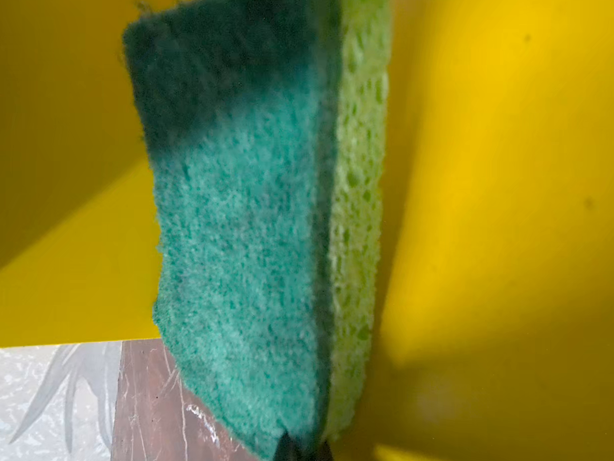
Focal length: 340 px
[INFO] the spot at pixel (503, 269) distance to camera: 6.6 cm
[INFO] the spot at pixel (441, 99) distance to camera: 7.8 cm
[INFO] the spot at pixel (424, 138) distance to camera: 8.1 cm
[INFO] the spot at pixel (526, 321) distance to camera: 6.2 cm
